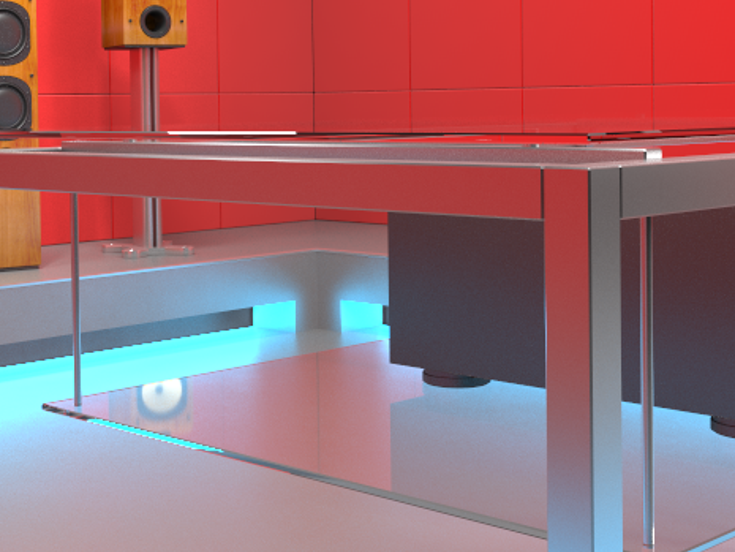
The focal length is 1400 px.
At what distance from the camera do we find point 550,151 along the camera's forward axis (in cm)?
74

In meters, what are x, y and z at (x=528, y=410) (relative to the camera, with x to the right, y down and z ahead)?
(0.12, 0.10, 1.05)

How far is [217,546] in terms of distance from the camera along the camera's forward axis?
2283 millimetres

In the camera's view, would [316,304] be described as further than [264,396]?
Yes

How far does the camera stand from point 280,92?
5.33m

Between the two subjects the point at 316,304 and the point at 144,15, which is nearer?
the point at 144,15

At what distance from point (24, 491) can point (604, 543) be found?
2.10 m

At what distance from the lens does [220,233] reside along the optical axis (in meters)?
4.99

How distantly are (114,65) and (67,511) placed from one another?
8.39ft

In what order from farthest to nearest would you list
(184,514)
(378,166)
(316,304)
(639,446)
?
(316,304) > (184,514) > (639,446) > (378,166)

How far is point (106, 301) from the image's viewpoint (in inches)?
150

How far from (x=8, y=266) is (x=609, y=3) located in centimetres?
208

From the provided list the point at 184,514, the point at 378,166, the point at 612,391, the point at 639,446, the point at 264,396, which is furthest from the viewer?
the point at 184,514

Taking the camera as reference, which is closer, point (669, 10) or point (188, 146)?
point (188, 146)

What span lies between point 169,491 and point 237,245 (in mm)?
2002

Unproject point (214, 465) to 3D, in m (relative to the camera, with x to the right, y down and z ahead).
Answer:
(-0.30, 0.37, 2.78)

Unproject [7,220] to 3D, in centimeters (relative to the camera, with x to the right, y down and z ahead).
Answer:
(-101, -15, 386)

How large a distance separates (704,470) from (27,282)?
2.95 meters

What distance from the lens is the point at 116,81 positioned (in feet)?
15.6

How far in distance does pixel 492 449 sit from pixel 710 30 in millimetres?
3618

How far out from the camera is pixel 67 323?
12.2 feet

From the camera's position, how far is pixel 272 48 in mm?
5280

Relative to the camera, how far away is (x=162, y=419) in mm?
1013
